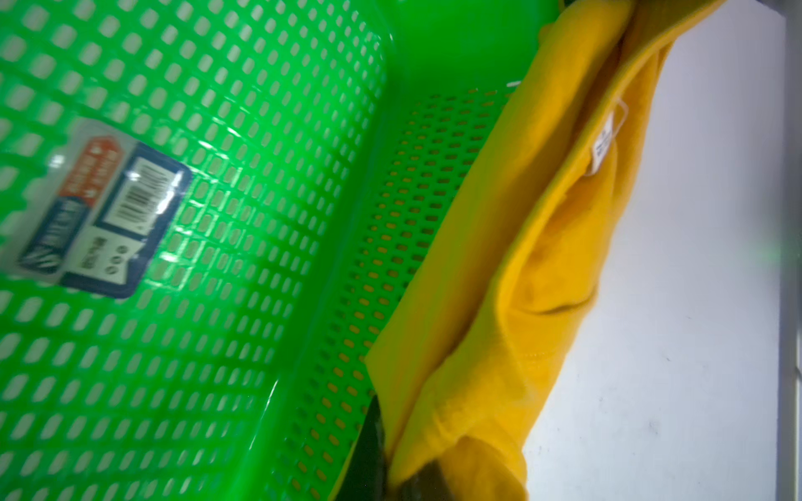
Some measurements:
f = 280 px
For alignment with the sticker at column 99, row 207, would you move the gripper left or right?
I'd say left.

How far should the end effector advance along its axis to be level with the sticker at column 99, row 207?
The sticker at column 99, row 207: 3.9 cm.

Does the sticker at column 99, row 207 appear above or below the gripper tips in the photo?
The sticker at column 99, row 207 appears above the gripper tips in the photo.

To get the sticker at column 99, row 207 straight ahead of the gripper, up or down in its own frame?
It's up in the gripper's frame.

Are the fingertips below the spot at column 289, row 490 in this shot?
No.

